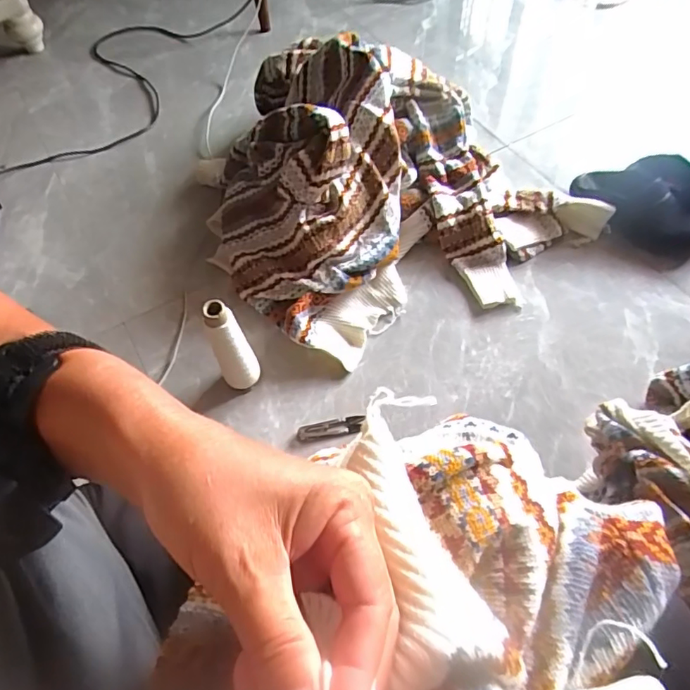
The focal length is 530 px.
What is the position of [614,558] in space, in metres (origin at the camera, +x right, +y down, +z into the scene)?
(0.123, 0.098, 0.240)

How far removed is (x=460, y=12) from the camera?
1595 millimetres

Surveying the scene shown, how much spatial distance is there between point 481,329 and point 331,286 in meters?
0.240

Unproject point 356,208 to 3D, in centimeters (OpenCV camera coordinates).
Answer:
(1.8, -21.6, 83.0)

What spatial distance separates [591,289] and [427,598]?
2.446 ft

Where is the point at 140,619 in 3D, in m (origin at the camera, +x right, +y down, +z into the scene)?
(-0.105, 0.142, 0.271)

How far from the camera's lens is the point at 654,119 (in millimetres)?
1529

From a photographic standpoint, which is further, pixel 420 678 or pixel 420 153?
pixel 420 153

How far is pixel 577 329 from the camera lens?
797mm

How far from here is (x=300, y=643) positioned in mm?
170

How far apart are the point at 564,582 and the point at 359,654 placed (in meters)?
0.112

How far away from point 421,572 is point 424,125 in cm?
84.6

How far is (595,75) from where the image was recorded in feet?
4.923

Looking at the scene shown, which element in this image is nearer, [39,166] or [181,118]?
[39,166]

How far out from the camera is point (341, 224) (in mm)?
815

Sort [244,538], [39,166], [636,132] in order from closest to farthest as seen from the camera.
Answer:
[244,538]
[39,166]
[636,132]

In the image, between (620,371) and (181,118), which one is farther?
(181,118)

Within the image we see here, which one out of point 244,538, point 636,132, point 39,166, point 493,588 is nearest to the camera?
point 244,538

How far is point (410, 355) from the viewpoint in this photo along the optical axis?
79.6 cm

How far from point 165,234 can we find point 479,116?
667 mm

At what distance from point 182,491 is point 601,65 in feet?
5.692

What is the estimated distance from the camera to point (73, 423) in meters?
0.218

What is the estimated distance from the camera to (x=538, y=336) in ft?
2.621
